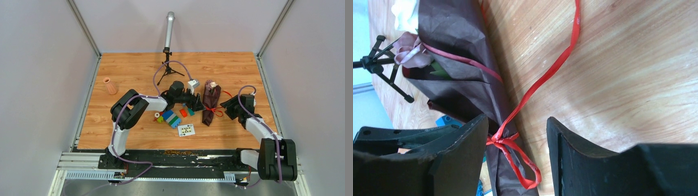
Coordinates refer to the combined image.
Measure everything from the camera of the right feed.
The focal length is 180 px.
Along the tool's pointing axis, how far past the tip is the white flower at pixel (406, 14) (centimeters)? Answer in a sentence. The white flower at pixel (406, 14) lies ahead of the gripper tips, along the gripper axis, by 9.0 centimeters.
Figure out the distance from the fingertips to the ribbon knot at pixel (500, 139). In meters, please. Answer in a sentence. The distance from the fingertips to the ribbon knot at pixel (500, 139) is 0.051 meters.
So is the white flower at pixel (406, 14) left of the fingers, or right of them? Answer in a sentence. For alignment with the white flower at pixel (406, 14), the direction of travel is left.
